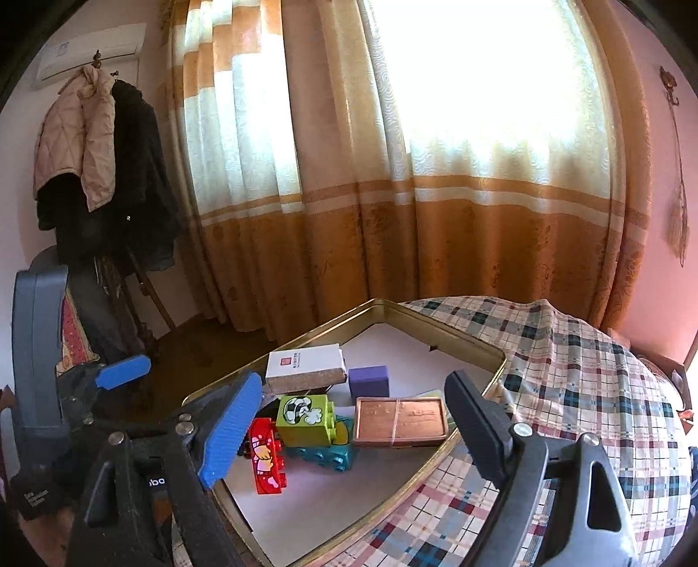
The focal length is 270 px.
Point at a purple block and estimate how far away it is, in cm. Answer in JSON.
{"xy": [369, 380], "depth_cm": 24.4}
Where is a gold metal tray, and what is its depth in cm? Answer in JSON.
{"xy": [480, 349], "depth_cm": 26.9}
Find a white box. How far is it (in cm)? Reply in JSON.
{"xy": [303, 367], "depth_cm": 25.0}
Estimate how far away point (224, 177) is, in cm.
102.9
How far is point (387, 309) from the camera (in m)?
0.365
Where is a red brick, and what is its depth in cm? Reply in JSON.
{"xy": [266, 454], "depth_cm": 16.9}
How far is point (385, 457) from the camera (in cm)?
20.4
